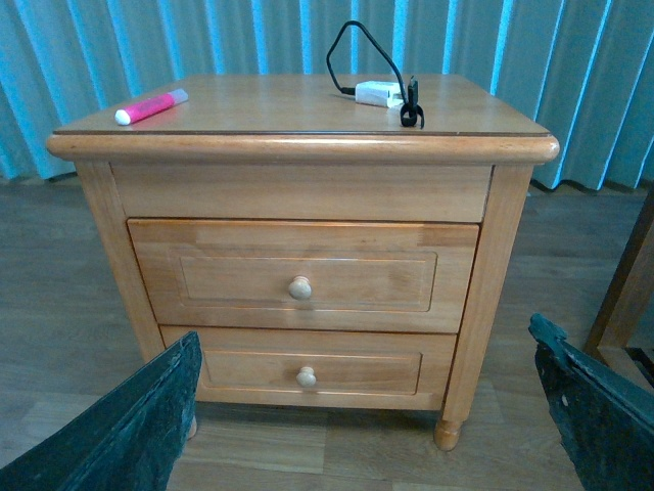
The distance between the lens and the spot at pixel (567, 423) is 85 mm.
The extra depth of the spot at pixel (36, 89) over the spot at pixel (472, 166) is 1072 mm.
Taking depth into account, the spot at pixel (567, 423) and the spot at pixel (472, 166) are 320 mm apart.
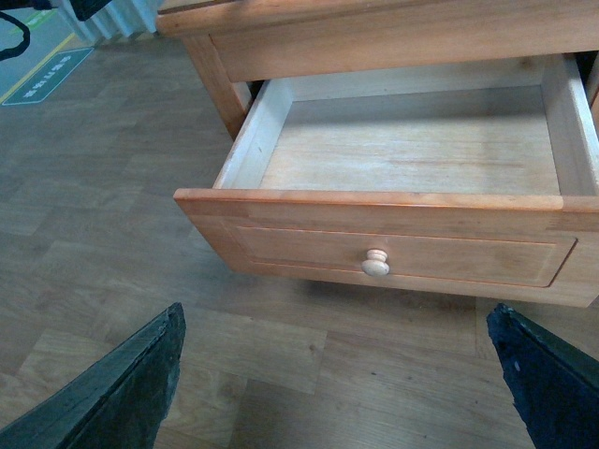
The distance between the lens and the spot at pixel (460, 16) is 313 mm.
The extra depth of the spot at pixel (155, 137) over the spot at pixel (343, 241) is 816 mm.
Taking depth into account, the spot at pixel (155, 137) and the spot at pixel (275, 173) are 817 mm apart.
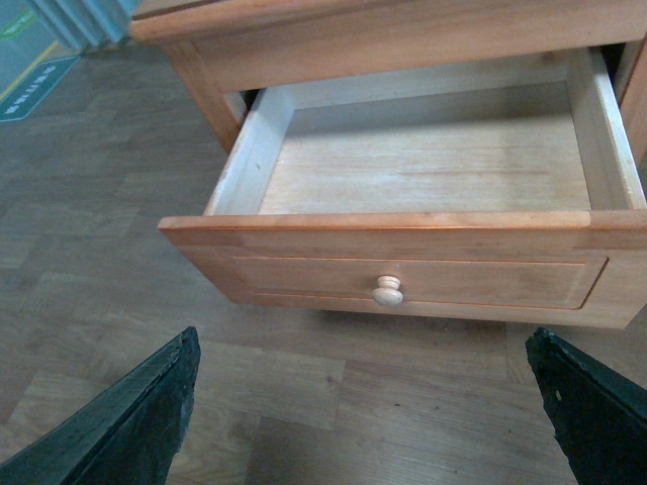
The distance between the lens and the spot at pixel (219, 328) is 751 mm.
The extra depth of the spot at pixel (43, 223) over the spot at pixel (193, 251) is 733 mm.
Taking depth into account, the spot at pixel (29, 251) and the spot at pixel (219, 328) are 654 mm apart.
